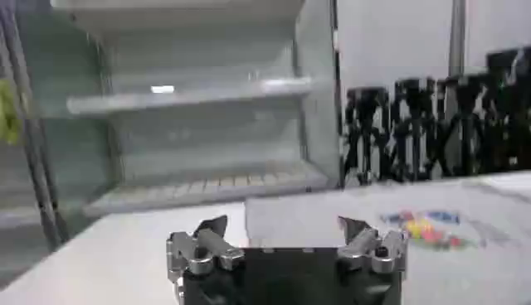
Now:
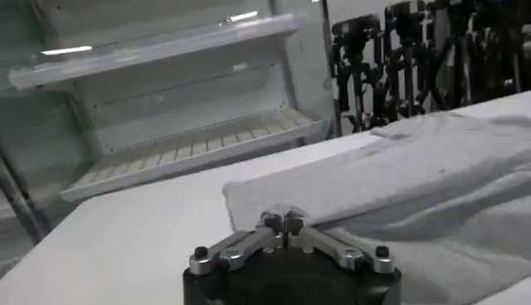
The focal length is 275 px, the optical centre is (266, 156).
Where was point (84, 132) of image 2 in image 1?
[113, 157]
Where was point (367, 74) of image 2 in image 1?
[376, 137]
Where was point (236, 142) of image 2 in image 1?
[247, 183]
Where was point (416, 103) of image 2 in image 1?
[422, 169]
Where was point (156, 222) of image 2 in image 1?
[163, 241]
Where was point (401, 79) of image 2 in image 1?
[408, 146]
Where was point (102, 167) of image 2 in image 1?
[122, 190]
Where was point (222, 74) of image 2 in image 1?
[244, 121]
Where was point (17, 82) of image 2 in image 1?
[72, 108]
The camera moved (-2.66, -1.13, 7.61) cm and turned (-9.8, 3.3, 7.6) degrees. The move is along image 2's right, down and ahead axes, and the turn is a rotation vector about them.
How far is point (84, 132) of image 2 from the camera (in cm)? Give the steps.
In image 1: (113, 157)
Lens distortion: small
Corrected for the turn = (113, 157) rotated by (9.8, -3.3, -7.6) degrees = (89, 131)
Parallax in x = 89 - 84 = 5 px, too small to triangulate
Depth by eye: about 114.4 cm
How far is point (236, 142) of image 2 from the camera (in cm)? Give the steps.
In image 1: (247, 183)
Lens distortion: small
Corrected for the turn = (247, 183) rotated by (9.8, -3.3, -7.6) degrees = (232, 139)
Parallax in x = 232 - 236 = -4 px, too small to triangulate
Depth by eye: about 99.1 cm
